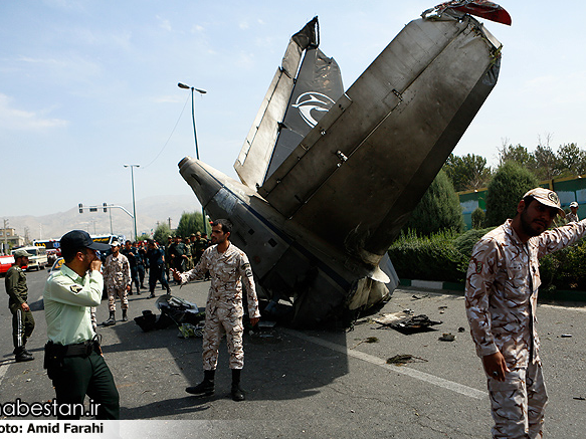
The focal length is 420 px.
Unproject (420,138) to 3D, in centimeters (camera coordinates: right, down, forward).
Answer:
(174, -111, 559)

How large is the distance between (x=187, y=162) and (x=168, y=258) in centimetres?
753

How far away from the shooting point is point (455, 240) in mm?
11046

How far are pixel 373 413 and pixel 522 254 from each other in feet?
7.06

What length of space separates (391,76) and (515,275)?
3825 mm

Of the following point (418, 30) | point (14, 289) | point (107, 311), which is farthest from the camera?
point (107, 311)

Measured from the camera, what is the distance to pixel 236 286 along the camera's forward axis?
15.9 ft

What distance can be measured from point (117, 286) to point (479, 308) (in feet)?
28.8

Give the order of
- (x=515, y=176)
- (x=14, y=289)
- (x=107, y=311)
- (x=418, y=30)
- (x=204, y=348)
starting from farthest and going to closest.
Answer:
(x=515, y=176) → (x=107, y=311) → (x=14, y=289) → (x=418, y=30) → (x=204, y=348)

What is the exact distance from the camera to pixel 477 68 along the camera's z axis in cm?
541

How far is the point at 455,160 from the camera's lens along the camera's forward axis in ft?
167

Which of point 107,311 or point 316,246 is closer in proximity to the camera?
point 316,246

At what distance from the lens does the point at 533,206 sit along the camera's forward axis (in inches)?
104

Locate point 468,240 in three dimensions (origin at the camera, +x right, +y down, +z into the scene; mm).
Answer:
(4553, 547, 10619)

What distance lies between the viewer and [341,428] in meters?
3.65

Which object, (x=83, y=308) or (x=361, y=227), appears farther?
(x=361, y=227)

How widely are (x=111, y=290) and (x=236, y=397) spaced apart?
6162 mm

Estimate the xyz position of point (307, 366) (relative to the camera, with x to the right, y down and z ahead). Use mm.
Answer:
(186, 1929, 5456)

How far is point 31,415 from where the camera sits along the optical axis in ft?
14.6

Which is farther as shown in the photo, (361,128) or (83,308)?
(361,128)

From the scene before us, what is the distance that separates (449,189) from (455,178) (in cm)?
3752

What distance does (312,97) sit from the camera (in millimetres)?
12648

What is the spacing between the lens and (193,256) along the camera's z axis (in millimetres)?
18382
